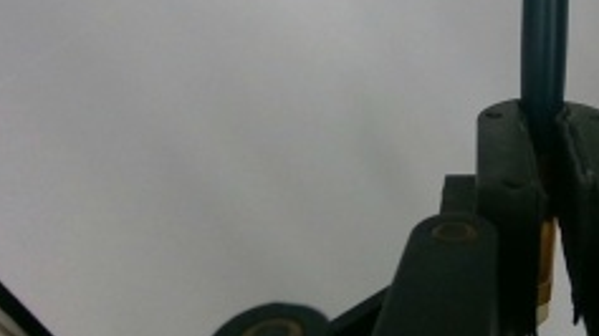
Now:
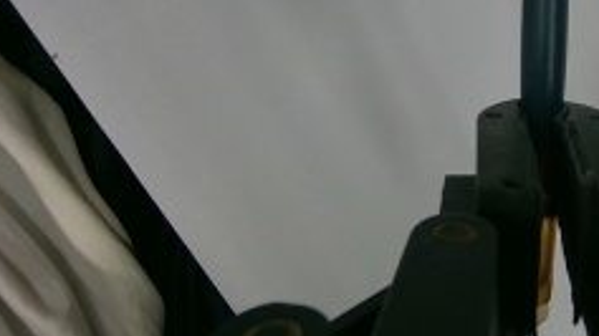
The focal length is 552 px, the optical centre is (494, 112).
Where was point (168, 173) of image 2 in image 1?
[18, 263]
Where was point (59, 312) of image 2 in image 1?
out of view
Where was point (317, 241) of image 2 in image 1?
[188, 312]
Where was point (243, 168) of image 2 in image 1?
[98, 245]
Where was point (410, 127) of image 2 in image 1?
[262, 178]
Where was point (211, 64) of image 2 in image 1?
[45, 142]
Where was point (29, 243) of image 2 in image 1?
out of view
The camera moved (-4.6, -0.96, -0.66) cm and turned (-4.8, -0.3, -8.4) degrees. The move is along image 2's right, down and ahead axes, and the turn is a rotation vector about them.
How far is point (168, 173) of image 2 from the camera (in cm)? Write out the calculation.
In image 1: (18, 263)
Lens distortion: small
With the camera's turn undone = (18, 263) rotated by (4.8, 0.3, 8.4) degrees = (16, 145)
Parallax in x = 16 − 168 = -152 px
Pixels from centre = 16 − 494 = -478 px
Depth = (focal length × move right − pixels from centre × move ahead) / parallax = (552 × (-4.6) − (-478) × (-0.66)) / (-152) = (-2539.2 − 315.48) / (-152) = -2854.68 / (-152) = 18.8 cm
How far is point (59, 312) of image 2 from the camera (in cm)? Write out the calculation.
In image 1: out of view, so can't triangulate
Depth by eye ≈ 23.4 cm
